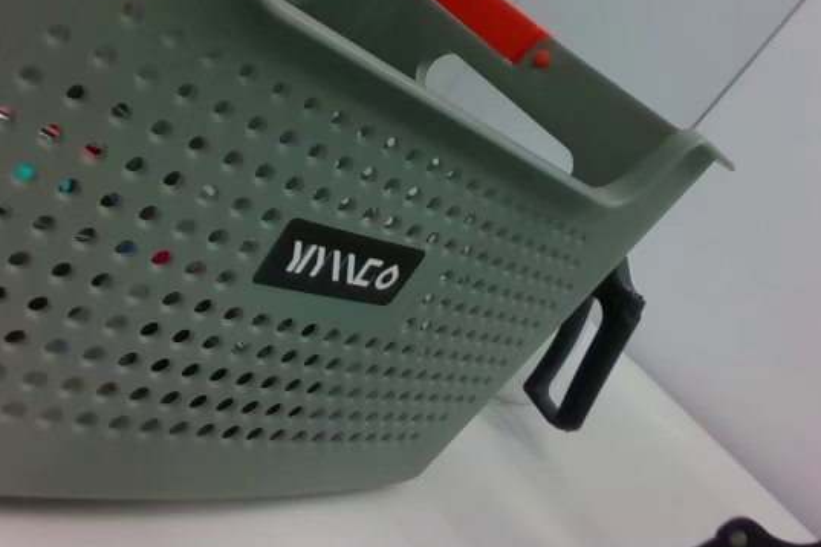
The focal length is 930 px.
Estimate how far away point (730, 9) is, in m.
0.82
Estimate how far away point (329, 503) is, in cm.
35.6
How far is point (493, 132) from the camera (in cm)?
25.2
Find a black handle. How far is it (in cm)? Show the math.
Pixel: (623, 306)
Edges: (545, 417), (628, 269)
Apparent size = √((628 − 545)² + (417 − 269)²) = 170 px
Physical size ≈ 9.9 cm
Distance from the camera = focal length × physical size ÷ apparent size = 930 × 9.9 ÷ 170 = 54.2 cm
